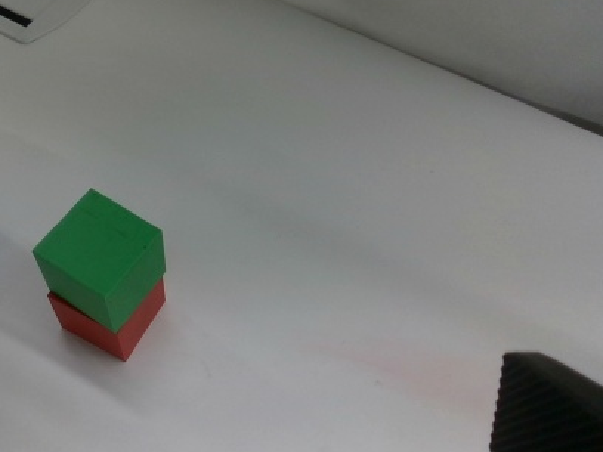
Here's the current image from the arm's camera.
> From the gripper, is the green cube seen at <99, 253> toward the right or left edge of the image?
left
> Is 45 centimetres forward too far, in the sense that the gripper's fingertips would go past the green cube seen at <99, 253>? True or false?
true
